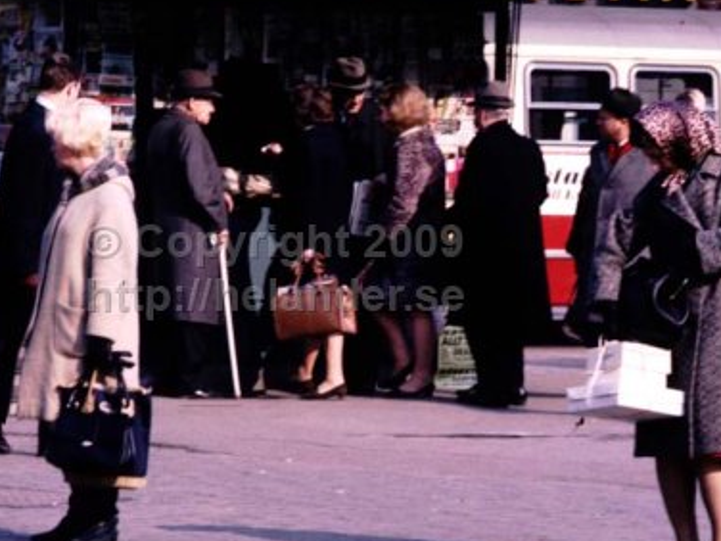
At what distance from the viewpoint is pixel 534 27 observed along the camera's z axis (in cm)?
2478

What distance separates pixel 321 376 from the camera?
1678 centimetres

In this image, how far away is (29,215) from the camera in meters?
12.9

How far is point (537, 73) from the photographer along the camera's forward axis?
24565mm

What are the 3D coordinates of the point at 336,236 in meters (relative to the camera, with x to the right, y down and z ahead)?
(-0.14, -0.20, 16.52)

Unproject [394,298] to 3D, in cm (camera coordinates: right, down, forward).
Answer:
(20, 16, 1630)

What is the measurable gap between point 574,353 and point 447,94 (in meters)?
4.28

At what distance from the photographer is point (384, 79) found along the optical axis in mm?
17938

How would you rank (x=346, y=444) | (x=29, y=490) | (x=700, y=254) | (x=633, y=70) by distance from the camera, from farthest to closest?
(x=633, y=70), (x=346, y=444), (x=29, y=490), (x=700, y=254)

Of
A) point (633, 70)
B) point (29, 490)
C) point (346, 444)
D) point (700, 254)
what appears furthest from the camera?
point (633, 70)

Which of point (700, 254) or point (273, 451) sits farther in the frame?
point (273, 451)

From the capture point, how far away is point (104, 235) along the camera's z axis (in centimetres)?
997

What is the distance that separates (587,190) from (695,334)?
731 centimetres

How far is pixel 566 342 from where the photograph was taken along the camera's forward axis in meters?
23.1

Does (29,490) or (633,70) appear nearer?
(29,490)

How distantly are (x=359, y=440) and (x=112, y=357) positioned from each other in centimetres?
457

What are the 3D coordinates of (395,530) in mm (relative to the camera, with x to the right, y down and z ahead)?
(138, 1012, 10853)

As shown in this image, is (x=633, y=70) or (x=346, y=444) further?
(x=633, y=70)

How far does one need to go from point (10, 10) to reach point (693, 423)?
796cm

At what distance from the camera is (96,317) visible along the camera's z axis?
9.94 metres

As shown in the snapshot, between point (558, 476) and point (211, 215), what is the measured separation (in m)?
3.45

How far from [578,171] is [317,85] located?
7.23 meters

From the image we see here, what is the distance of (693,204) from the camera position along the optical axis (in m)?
9.38
